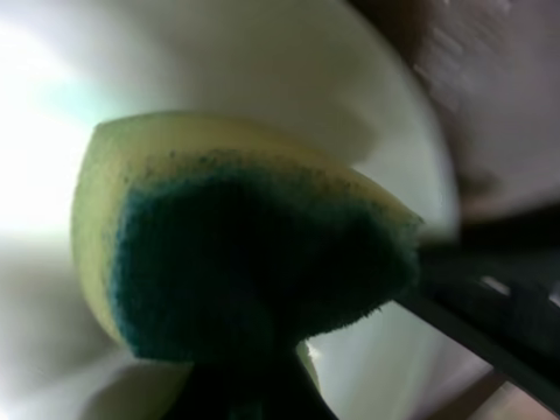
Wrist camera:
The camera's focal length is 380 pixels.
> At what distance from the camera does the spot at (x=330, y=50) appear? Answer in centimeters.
roughly 9.5cm
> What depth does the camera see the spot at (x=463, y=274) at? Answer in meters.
roughly 0.100m
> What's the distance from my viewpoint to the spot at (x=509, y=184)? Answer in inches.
roughly 6.5in
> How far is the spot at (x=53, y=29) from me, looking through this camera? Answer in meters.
roughly 0.063m
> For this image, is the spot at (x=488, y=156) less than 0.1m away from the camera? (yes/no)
no
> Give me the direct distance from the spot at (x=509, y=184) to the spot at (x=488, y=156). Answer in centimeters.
roughly 2.6cm
